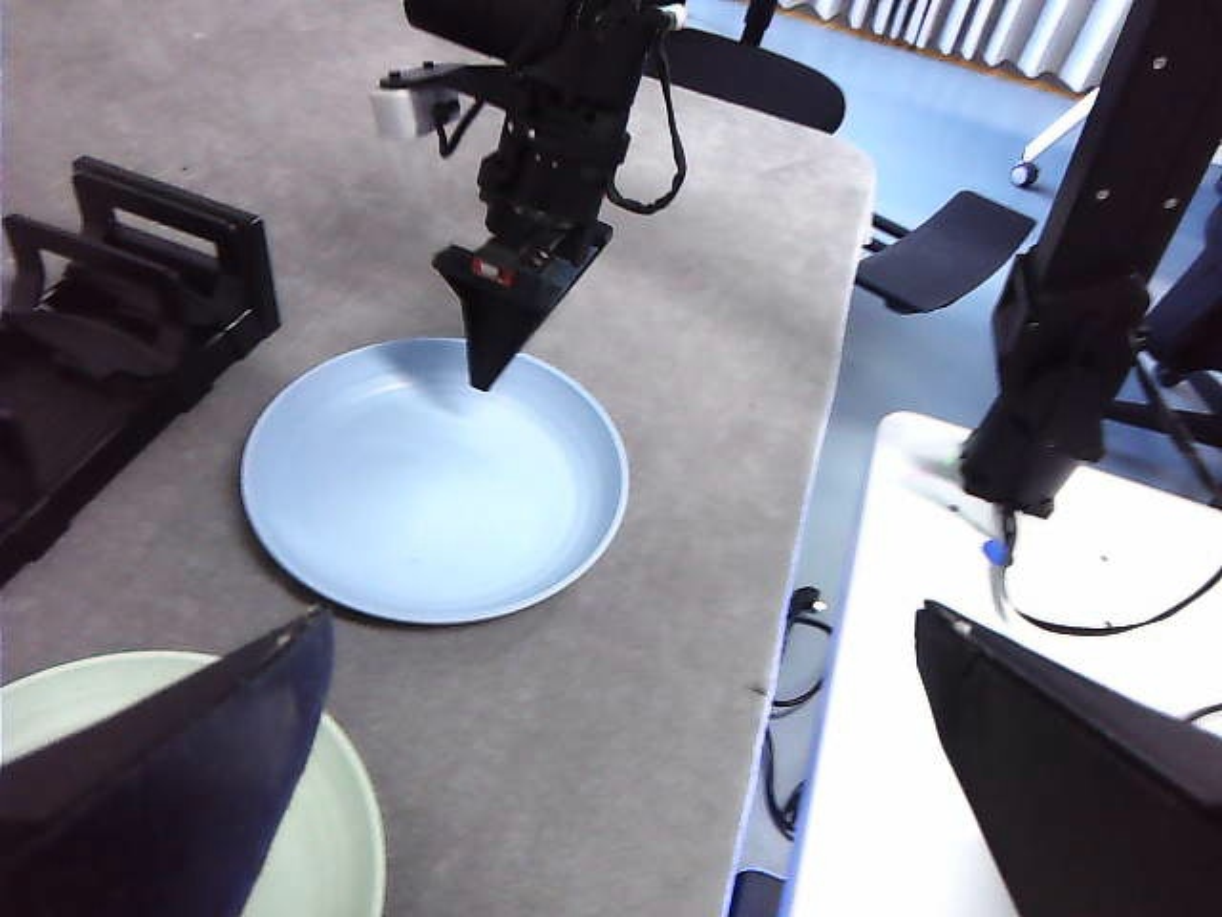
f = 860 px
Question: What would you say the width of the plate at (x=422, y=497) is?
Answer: approx. 8 in

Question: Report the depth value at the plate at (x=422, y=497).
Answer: approx. 19 in

